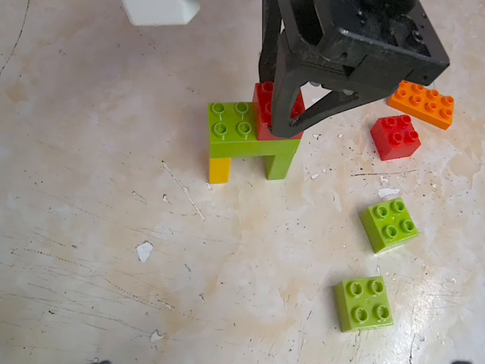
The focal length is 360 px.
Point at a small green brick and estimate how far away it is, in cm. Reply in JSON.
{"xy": [362, 300], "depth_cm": 24.8}
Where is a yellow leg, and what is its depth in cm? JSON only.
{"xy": [221, 163], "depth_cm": 26.5}
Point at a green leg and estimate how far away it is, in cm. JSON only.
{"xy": [277, 163], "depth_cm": 27.5}
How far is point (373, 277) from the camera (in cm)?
27.6
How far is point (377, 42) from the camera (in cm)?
14.2
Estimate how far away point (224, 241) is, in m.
0.268
